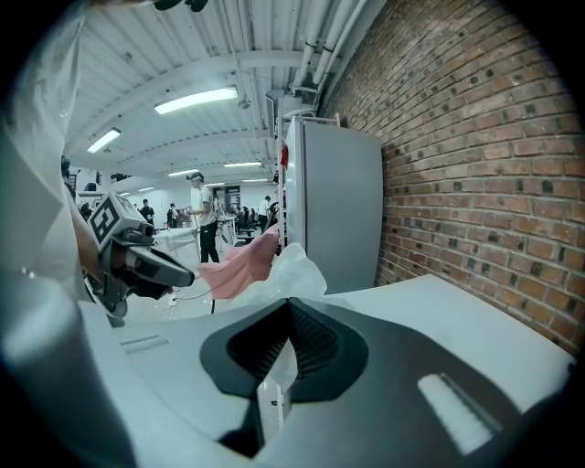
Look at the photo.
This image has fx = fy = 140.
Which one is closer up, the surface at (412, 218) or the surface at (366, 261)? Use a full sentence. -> Of the surface at (366, 261) and the surface at (412, 218), the one nearer the lens is the surface at (412, 218).
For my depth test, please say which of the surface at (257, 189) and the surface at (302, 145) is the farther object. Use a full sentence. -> Ranking the surface at (257, 189) and the surface at (302, 145) by depth, the farther comes out as the surface at (257, 189).
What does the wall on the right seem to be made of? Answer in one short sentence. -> It seems to be made of reddish-brown bricks.
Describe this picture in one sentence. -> A fisheye view from a gripper shows a white tabletop with pink and whitish crumpled material near its edge, a tall grey cabinet beside a brick wall, and people standing in a large, brightly lit workspace.
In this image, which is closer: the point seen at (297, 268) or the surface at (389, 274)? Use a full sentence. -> Between the point seen at (297, 268) and the surface at (389, 274), the one closer to the camera is the point seen at (297, 268).
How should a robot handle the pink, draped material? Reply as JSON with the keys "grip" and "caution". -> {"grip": "pinch a loose fold gently", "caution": "lift slowly so it doesn't snag or drag the whitish material next to it"}
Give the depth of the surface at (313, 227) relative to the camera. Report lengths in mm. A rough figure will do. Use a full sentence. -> From the viewpoint of this photo, the surface at (313, 227) is 738 millimetres away.
